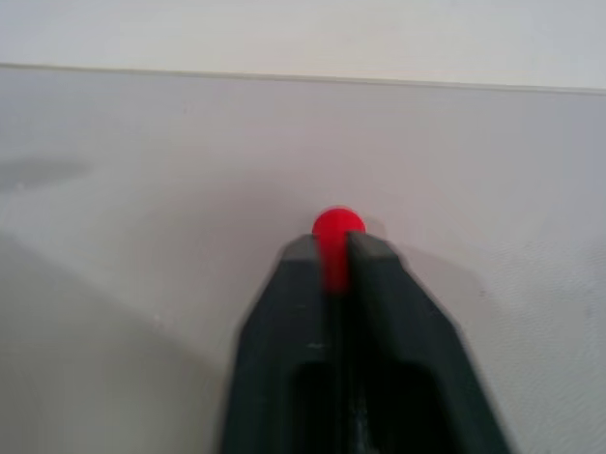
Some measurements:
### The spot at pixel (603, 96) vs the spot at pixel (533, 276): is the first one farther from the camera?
yep

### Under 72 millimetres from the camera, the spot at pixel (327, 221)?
nope

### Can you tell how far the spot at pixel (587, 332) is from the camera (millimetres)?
about 98 millimetres

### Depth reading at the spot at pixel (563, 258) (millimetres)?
about 112 millimetres

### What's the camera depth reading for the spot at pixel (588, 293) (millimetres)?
about 104 millimetres

